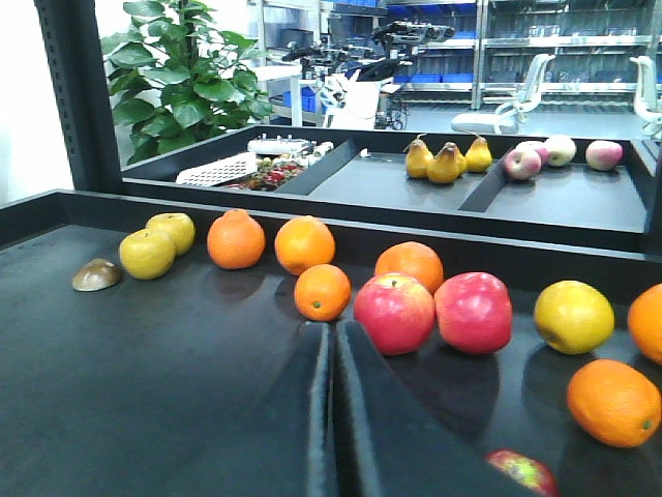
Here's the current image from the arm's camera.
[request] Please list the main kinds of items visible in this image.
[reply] Fruit, dark trays, a plant, white chairs, shelves
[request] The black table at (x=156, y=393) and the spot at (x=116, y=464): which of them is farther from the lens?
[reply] The black table at (x=156, y=393)
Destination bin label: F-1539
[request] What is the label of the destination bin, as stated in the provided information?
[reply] F-1539
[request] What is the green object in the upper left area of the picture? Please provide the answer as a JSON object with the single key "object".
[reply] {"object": "plant"}
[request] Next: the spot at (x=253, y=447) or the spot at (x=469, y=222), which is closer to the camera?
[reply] The spot at (x=253, y=447)
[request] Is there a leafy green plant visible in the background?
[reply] Yes, a leafy green plant is visible in the background.
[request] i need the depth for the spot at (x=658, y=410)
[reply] 44.1 centimeters
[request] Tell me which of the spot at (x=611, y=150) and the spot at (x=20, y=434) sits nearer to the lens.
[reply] The spot at (x=20, y=434)
